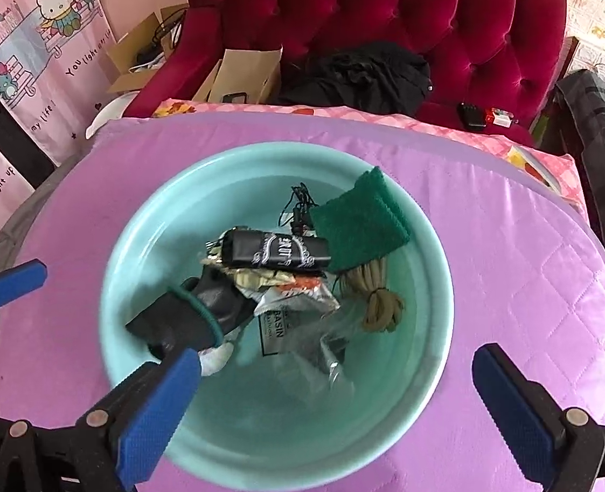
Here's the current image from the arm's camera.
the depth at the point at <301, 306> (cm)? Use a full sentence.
In camera coordinates, the point at <301, 306> has a depth of 26.3 centimetres.
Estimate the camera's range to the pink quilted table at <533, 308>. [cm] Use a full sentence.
Along the camera's viewing axis, the pink quilted table at <533, 308> is 26.7 centimetres out.
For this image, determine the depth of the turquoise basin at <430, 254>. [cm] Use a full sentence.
The turquoise basin at <430, 254> appears at a camera distance of 22.0 centimetres.
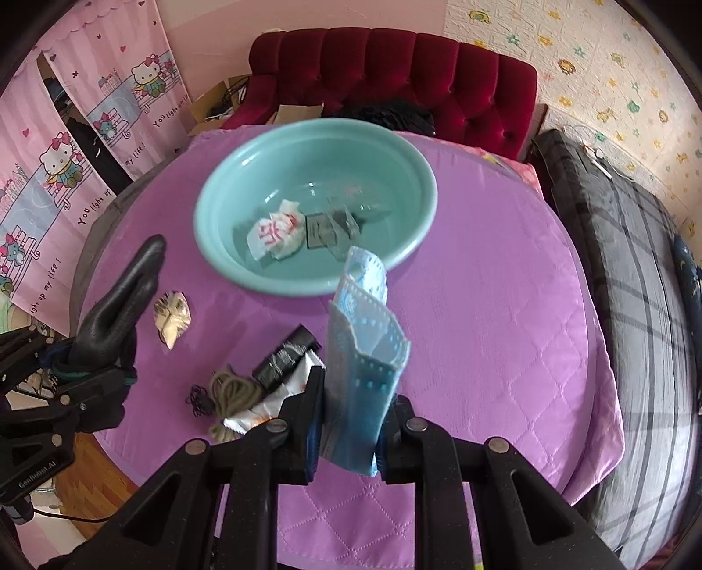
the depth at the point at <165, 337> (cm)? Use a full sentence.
In camera coordinates, the point at <165, 337> has a depth of 26.5 centimetres.
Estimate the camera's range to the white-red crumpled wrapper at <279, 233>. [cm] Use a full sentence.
Along the camera's viewing axis, the white-red crumpled wrapper at <279, 233> is 30.1 centimetres out.
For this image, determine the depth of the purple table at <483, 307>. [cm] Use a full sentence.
The purple table at <483, 307> appears at a camera distance of 28.7 centimetres.
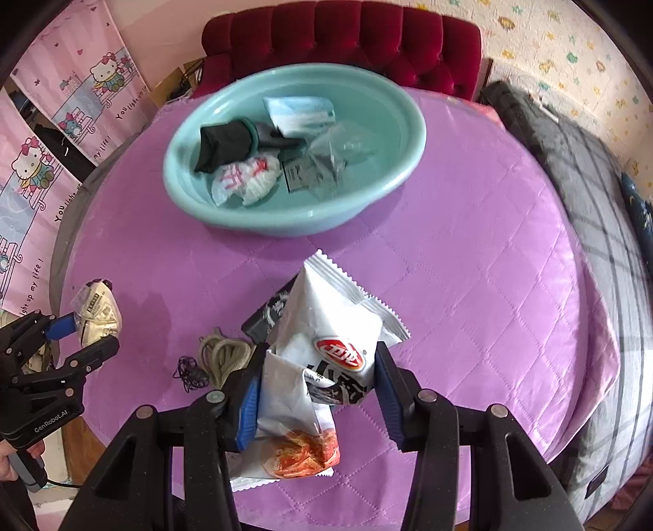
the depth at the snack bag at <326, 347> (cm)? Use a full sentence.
In camera coordinates, the snack bag at <326, 347> has a depth of 9.1 centimetres.
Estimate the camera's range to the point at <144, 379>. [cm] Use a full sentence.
Along the camera's viewing axis, the point at <144, 379> is 22.4 centimetres out.
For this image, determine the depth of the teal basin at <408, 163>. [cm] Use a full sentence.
The teal basin at <408, 163> appears at a camera distance of 16.9 centimetres.
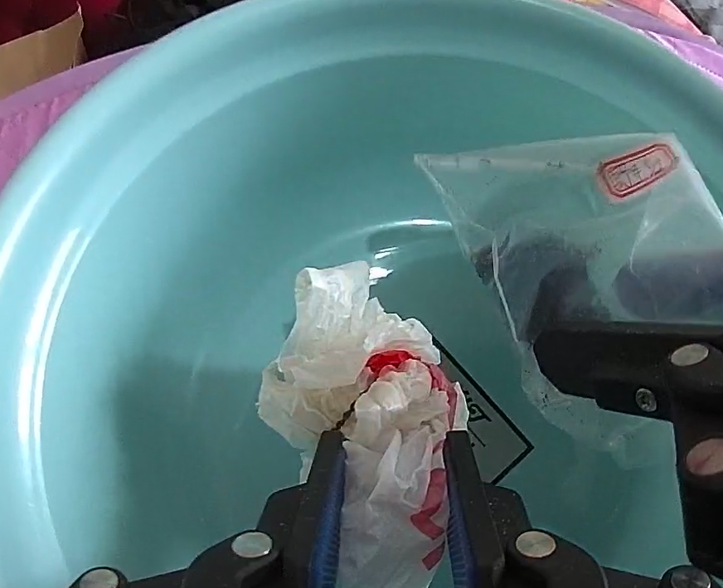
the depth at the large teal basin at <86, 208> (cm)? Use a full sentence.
In camera coordinates, the large teal basin at <86, 208> has a depth of 13.0 centimetres.
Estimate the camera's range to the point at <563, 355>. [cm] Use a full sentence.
Along the camera's viewing axis, the point at <563, 355> is 10.8 centimetres out.
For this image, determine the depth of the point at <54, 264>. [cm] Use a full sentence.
The point at <54, 264> appears at a camera distance of 12.2 centimetres.
